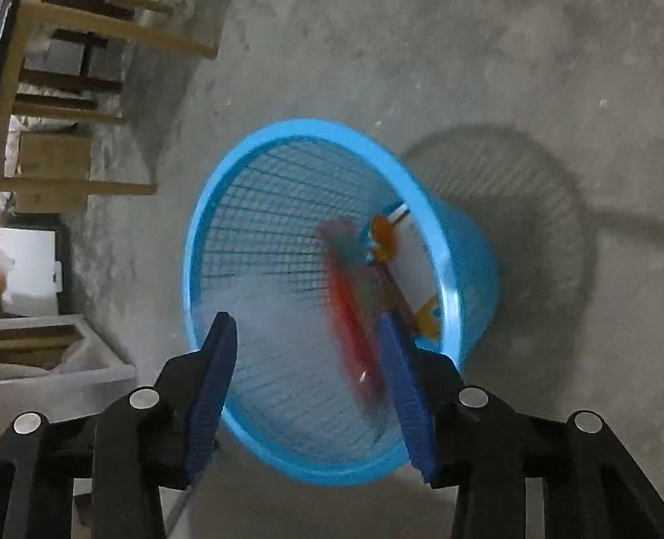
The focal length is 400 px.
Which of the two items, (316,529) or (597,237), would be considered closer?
(597,237)

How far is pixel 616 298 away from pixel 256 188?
359mm

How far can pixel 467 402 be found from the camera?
0.08 meters

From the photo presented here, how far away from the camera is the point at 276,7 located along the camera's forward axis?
58.1cm

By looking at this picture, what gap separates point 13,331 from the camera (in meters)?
1.29

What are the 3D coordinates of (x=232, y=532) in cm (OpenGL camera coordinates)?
(-19.8, -57.1, -70.2)

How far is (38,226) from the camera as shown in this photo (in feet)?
4.46

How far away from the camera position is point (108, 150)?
3.543 feet

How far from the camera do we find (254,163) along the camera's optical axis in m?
0.34

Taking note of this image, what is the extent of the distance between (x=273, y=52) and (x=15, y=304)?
1.52 metres

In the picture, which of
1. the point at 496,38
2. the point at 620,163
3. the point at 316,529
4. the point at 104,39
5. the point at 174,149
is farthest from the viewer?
the point at 104,39

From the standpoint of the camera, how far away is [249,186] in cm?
36.0

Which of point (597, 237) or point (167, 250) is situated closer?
point (597, 237)

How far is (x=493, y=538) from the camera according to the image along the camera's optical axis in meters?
0.05

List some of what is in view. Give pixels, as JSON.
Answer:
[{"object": "orange-and-white packet", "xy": [417, 279]}]

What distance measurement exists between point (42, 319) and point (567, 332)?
62.19 inches

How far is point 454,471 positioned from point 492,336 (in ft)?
1.16

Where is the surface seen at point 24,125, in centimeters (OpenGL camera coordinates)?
(-115.1, 51.1, -110.0)
